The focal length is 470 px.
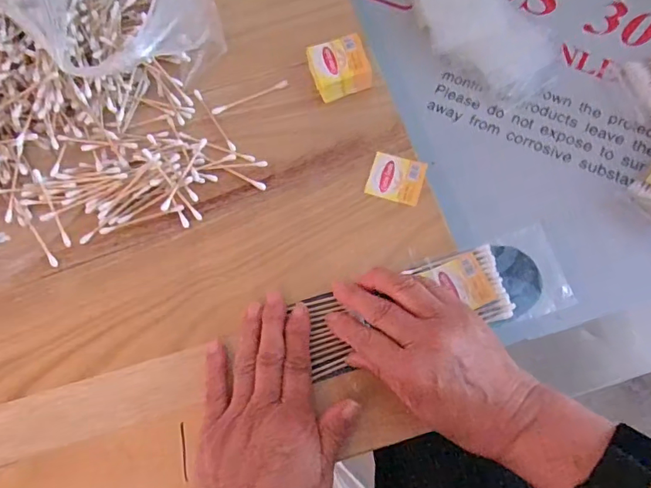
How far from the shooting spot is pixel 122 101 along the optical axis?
1.293 feet

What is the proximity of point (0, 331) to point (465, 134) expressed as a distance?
0.432 metres

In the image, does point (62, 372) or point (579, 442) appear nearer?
point (579, 442)

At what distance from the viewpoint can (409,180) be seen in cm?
37.8

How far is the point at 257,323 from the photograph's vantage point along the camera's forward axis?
13.18 inches

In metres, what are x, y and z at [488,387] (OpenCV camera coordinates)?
(0.096, 0.084, 0.275)

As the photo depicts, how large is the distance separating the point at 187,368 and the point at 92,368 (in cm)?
7.5

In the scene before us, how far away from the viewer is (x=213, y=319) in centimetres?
34.9

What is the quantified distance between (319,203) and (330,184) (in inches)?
0.74

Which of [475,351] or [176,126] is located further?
[176,126]

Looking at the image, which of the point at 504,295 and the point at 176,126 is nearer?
the point at 504,295

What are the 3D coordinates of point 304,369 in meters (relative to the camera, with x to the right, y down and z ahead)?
(-0.015, 0.086, 0.320)

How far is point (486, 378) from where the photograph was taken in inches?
10.94

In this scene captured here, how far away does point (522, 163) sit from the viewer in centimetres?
43.8

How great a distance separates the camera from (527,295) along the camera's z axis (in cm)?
34.3

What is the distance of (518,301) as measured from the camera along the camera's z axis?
0.342m

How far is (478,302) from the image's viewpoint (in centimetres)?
34.3

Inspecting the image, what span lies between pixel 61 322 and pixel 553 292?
374mm

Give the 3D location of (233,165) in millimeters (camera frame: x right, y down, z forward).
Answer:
(-76, -65, 386)

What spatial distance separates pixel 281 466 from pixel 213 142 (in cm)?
25.5

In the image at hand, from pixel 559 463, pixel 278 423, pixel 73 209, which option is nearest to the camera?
pixel 559 463

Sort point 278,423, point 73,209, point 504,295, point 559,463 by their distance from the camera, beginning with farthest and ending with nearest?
point 73,209
point 504,295
point 278,423
point 559,463

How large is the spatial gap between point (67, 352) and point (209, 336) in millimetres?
111
